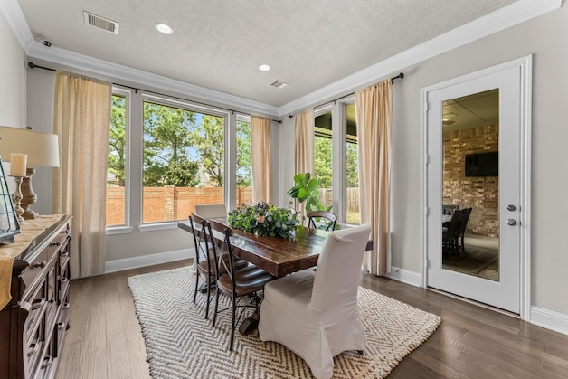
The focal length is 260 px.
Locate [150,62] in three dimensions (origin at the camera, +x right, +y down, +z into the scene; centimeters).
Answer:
(-179, -170, 347)

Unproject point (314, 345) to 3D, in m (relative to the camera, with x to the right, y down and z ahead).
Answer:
(0.19, 1.00, 1.68)

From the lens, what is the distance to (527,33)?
2.40 meters

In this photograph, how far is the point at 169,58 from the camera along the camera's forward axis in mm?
3338

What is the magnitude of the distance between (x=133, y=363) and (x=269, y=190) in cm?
369

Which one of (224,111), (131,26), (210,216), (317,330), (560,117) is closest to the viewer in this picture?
(317,330)

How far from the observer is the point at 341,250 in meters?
1.64

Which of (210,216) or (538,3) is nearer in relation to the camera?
(538,3)

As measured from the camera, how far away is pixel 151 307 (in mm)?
2592

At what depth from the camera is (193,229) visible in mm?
2565

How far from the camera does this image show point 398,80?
11.1 feet

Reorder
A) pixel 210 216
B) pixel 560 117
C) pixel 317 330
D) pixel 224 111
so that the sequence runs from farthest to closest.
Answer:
pixel 224 111 → pixel 210 216 → pixel 560 117 → pixel 317 330

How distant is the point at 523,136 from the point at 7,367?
373 cm

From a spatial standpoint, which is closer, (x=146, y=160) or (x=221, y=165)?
(x=146, y=160)

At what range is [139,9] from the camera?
243 cm

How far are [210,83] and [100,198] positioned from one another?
2320mm

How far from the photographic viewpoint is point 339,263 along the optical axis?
1.68m

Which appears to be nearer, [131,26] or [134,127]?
[131,26]

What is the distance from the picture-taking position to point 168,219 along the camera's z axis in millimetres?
4230

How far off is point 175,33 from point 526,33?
3.43 metres

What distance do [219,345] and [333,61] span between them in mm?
3419

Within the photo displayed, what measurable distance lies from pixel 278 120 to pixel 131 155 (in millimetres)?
2829

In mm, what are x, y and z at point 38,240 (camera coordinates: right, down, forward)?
(-1280, 263, 1354)
